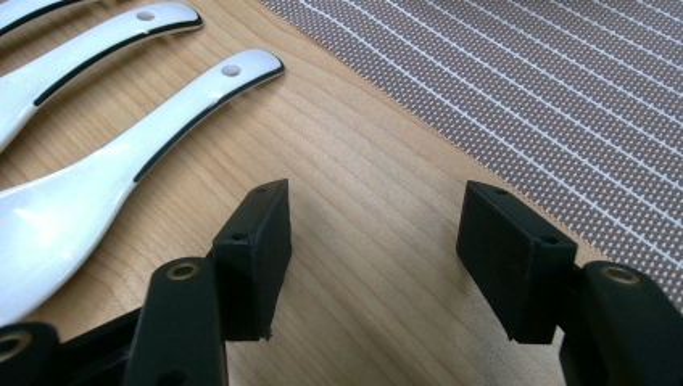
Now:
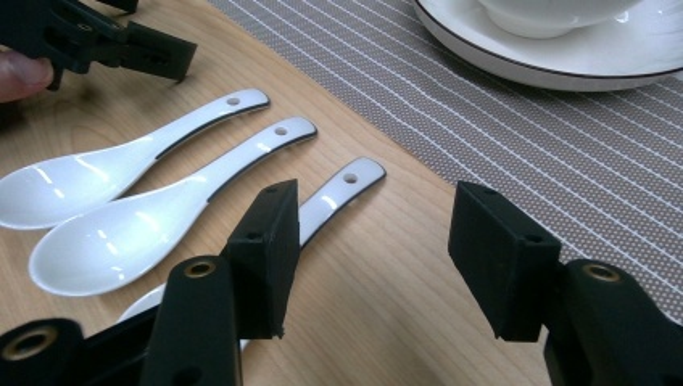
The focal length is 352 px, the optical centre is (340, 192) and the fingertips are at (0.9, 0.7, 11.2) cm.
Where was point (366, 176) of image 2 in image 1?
[253, 68]
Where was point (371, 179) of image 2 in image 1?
[259, 72]
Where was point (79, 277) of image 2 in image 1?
out of view
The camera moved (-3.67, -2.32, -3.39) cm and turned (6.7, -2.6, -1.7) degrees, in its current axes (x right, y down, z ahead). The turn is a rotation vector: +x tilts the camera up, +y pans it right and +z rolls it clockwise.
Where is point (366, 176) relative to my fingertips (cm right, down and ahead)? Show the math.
Same point in image 1: (253, 68)
Lens distortion: small
Without the rotation = (253, 68) rotated by (-6.7, 2.6, 1.7) degrees = (275, 111)
Parallax in x = 275 - 366 = -91 px
Pixels from centre = 275 - 340 = -65 px
Depth = (focal length * move right - pixels from centre * move ahead) / parallax = (352 * (-3.67) - (-65) * (-3.39)) / (-91) = (-1291.84 - 220.35) / (-91) = -1512.19 / (-91) = 16.6 cm
Right of the camera = (x - centre x) * depth / focal length = (366 - 340) * 16.6 / 352 = 1.2 cm
Down from the camera = (y - centre y) * depth / focal length = (176 - 192) * 16.6 / 352 = -0.8 cm
From the fingertips = (right, down, depth) - fingertips = (1.2, -0.8, 16.6) - (0.9, 0.7, 11.2) = (0.3, -1.5, 5.4) cm
Would the fingertips close on that exact spot? no
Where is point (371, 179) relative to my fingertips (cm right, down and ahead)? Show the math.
Same point in image 1: (259, 72)
Lens distortion: small
Without the rotation = (259, 72) rotated by (-6.7, 2.6, 1.7) degrees = (281, 115)
Parallax in x = 281 - 371 = -90 px
Pixels from centre = 281 - 340 = -59 px
Depth = (focal length * move right - pixels from centre * move ahead) / parallax = (352 * (-3.67) - (-59) * (-3.39)) / (-90) = (-1291.84 - 200.01) / (-90) = -1491.85 / (-90) = 16.6 cm
Right of the camera = (x - centre x) * depth / focal length = (371 - 340) * 16.6 / 352 = 1.5 cm
Down from the camera = (y - centre y) * depth / focal length = (179 - 192) * 16.6 / 352 = -0.6 cm
From the fingertips = (right, down, depth) - fingertips = (1.5, -0.6, 16.6) - (0.9, 0.7, 11.2) = (0.6, -1.3, 5.4) cm
Would the fingertips close on that exact spot? no
